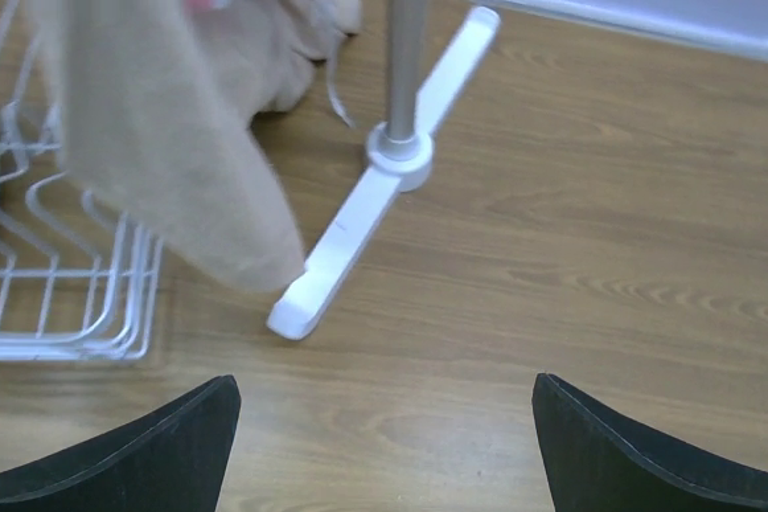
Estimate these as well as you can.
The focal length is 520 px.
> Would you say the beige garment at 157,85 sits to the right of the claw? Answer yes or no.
no
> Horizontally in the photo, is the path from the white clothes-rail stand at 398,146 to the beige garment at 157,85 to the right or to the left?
left
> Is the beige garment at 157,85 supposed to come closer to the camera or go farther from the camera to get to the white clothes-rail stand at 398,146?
farther
